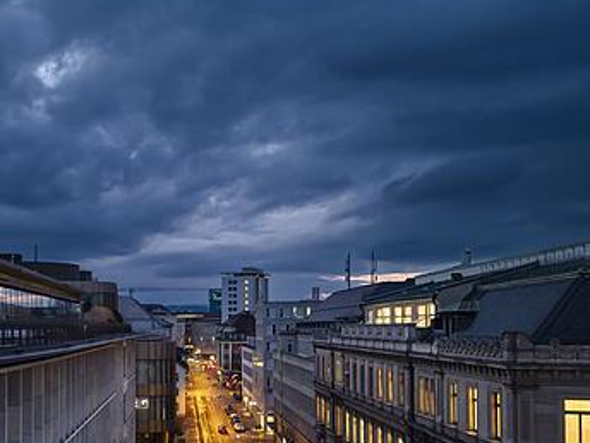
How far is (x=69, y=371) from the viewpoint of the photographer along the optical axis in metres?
46.4

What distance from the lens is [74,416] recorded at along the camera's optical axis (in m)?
48.7

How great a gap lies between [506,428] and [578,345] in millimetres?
5364

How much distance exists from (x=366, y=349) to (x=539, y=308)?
28.1 meters

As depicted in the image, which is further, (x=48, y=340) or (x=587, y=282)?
(x=587, y=282)

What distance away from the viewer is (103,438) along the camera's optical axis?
2578 inches

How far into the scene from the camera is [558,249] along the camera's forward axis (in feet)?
221

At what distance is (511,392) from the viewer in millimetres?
46262

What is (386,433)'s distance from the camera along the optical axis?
7127 cm

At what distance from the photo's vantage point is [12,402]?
32553 mm

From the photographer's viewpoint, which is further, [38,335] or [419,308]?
[419,308]

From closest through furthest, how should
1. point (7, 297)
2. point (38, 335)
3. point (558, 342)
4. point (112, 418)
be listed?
point (38, 335)
point (558, 342)
point (7, 297)
point (112, 418)

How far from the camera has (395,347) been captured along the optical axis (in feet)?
223

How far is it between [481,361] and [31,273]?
32758mm

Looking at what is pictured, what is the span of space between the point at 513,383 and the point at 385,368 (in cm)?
2616

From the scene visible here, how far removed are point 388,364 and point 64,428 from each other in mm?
31848

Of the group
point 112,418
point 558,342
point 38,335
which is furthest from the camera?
point 112,418

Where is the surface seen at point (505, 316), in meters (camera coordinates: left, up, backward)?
(-12.03, -5.54, -54.88)

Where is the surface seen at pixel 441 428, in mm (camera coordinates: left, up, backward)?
(-8754, -12591, -56870)

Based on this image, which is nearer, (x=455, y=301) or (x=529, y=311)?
(x=529, y=311)

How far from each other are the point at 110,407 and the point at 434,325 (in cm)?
2596

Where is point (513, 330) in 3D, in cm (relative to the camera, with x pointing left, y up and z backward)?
(-1127, -571, -4946)

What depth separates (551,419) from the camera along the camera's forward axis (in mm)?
45825
